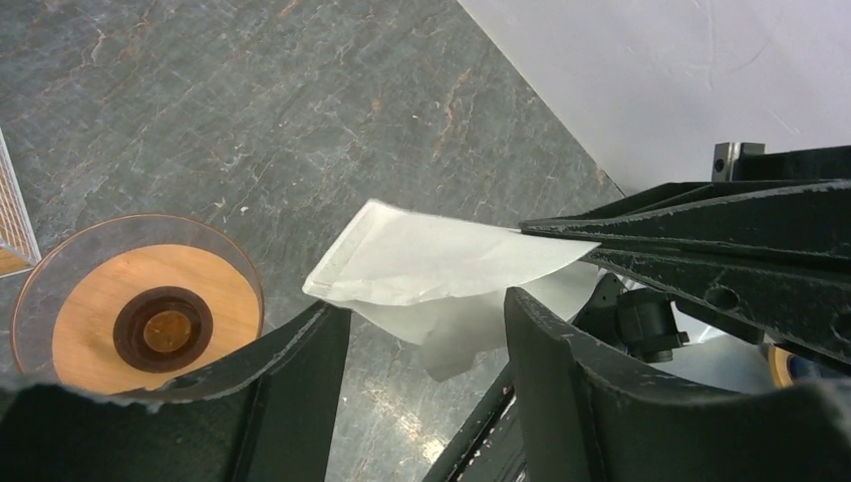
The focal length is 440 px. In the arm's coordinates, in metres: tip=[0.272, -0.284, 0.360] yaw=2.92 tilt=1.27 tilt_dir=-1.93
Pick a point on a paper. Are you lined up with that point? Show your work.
Paper: at (417, 270)
Where the gripper would land if it went straight down: (427, 296)
Gap right in the image ≈ -0.004 m
Gap up in the image ≈ 0.008 m
Image right, in the arm's axes = (cos(yaw), sin(yaw)) = (cos(2.92), sin(2.92)) = (-0.976, 0.220)
Image up, in the arm's axes = (-sin(yaw), cos(yaw)) = (-0.220, -0.976)
Move = gap right * image right + gap up * image up = -0.004 * (-0.976, 0.220) + 0.008 * (-0.220, -0.976) = (0.002, -0.009) m
New position = tip + move = (0.272, -0.284) + (0.002, -0.009) = (0.274, -0.293) m
Length of the move = sqrt(0.002^2 + (-0.009)^2) = 0.009 m
Lined up (within 0.02 m)? 0.009 < 0.02, so yes
